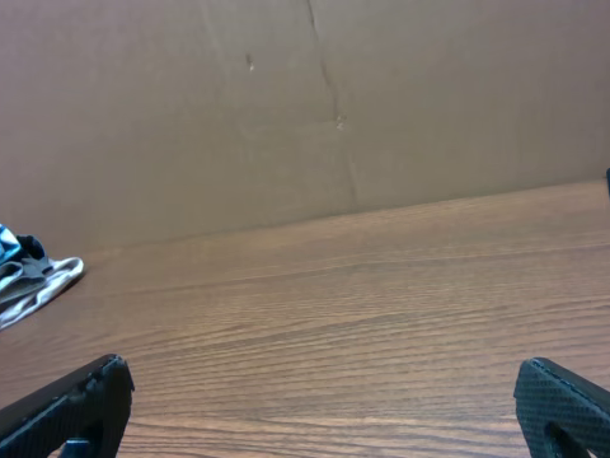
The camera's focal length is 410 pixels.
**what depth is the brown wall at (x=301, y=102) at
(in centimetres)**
59.0 cm

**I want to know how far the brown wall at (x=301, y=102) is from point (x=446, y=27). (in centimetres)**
21.4 cm

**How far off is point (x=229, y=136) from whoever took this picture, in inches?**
25.0 in

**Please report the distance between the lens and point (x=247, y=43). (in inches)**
22.3 in

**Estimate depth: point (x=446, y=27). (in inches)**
20.1 in

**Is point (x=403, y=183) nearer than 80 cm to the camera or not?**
yes

